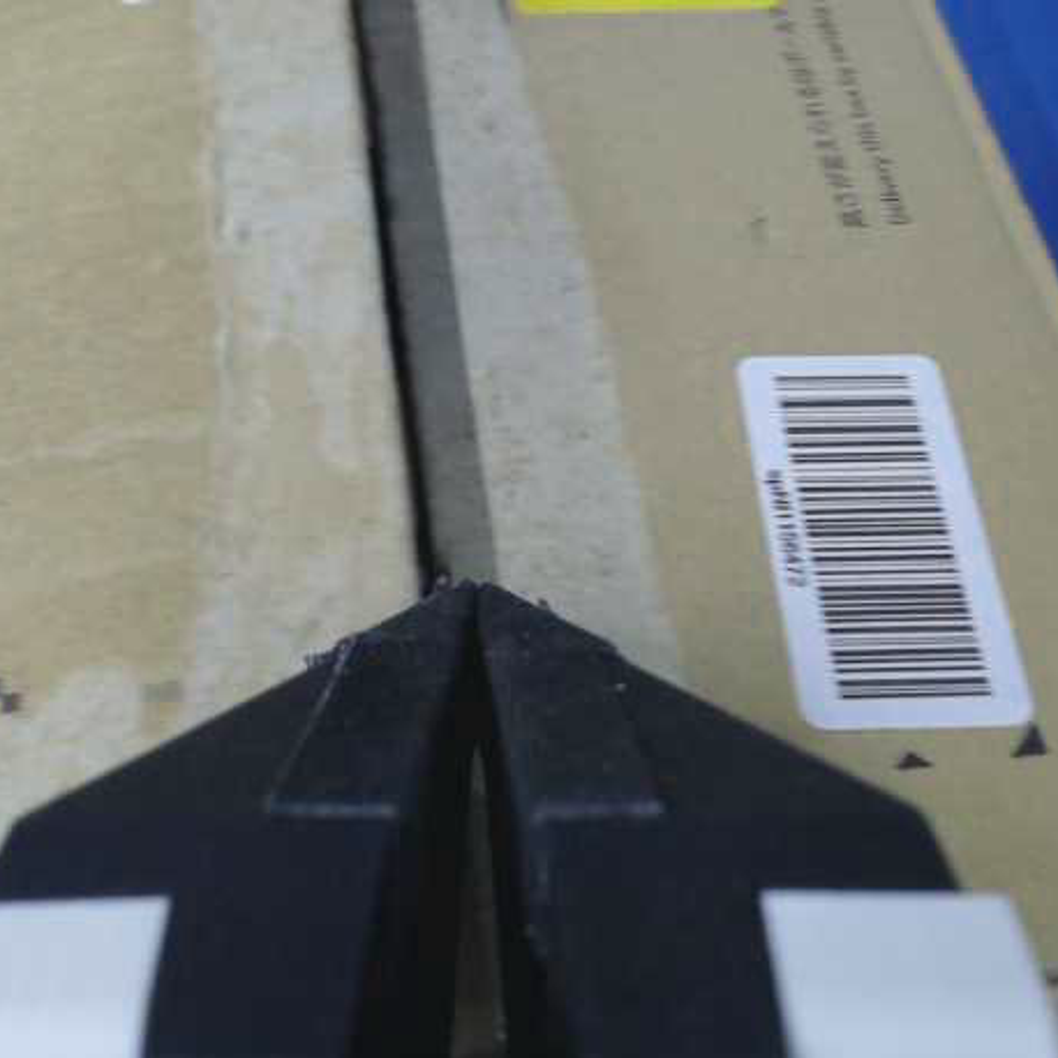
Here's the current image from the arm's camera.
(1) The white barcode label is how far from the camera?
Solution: 16.5 cm
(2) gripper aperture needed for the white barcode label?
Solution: 2.5 cm
